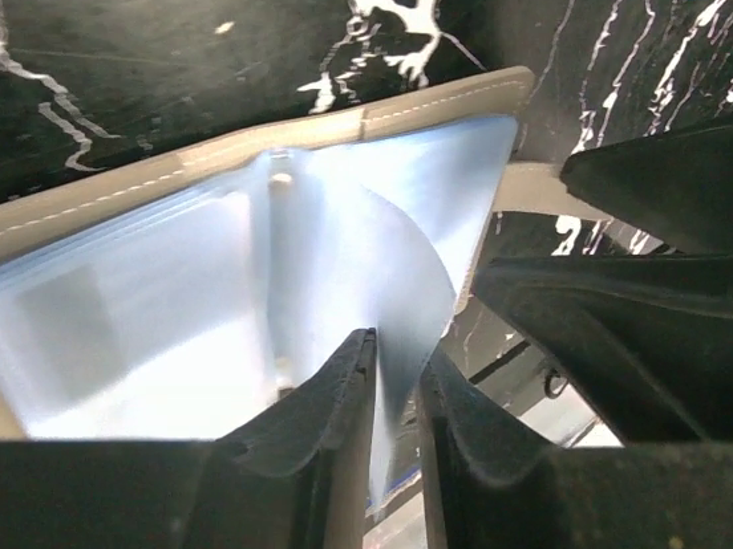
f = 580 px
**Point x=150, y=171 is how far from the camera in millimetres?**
Somewhere near 116 millimetres.

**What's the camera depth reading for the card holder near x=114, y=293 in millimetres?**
Maybe 123 millimetres.

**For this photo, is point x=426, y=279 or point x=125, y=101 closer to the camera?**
Point x=125, y=101 is closest.

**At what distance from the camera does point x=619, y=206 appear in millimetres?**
Depth: 188 millimetres.

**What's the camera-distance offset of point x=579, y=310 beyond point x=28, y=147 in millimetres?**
About 40 millimetres further away.

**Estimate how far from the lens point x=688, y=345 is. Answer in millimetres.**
Depth: 124 millimetres.

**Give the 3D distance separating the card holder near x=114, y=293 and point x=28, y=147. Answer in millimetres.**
Around 34 millimetres.

